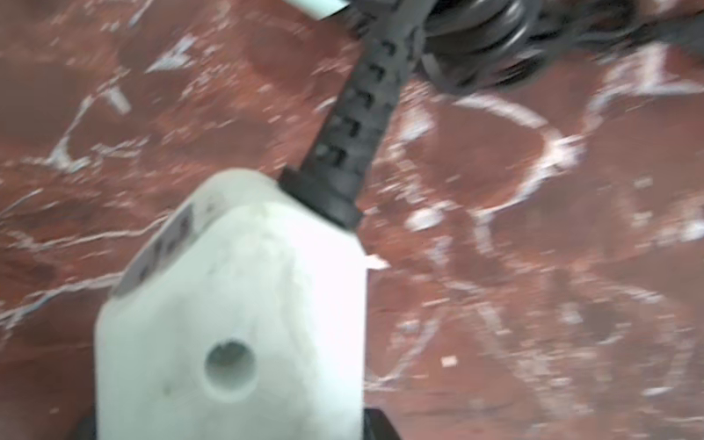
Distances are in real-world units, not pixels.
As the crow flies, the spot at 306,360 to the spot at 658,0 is twenty-nine centimetres.
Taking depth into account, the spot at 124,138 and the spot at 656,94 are twenty-five centimetres apart.
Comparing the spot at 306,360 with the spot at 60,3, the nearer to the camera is the spot at 306,360.
